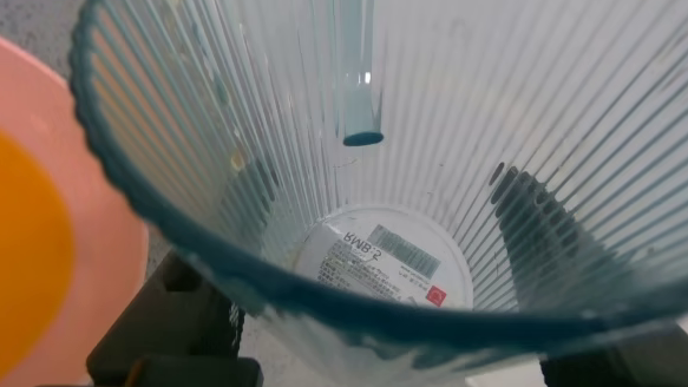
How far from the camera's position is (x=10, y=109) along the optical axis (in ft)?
0.516

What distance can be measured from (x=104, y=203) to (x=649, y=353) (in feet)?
0.642

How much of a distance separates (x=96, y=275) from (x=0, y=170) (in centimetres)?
6.0

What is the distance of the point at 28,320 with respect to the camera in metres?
0.162

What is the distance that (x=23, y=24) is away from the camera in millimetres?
216

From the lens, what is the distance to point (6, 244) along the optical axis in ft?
0.541

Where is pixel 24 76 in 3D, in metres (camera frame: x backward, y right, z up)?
(-0.149, -0.124, 0.046)

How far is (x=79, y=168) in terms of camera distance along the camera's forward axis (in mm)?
172

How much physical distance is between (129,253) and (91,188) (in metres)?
0.036

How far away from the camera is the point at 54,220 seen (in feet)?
0.569

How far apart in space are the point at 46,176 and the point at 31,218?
0.020 m

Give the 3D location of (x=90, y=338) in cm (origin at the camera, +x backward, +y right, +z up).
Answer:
(-15.0, -9.9, -5.7)

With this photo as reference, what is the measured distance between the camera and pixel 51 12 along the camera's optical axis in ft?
0.759

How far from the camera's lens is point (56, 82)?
0.152 m

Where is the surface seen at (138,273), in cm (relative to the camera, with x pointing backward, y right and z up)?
(-16.1, -8.6, -3.4)

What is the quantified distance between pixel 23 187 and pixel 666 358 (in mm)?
226

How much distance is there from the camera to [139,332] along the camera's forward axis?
7.0cm
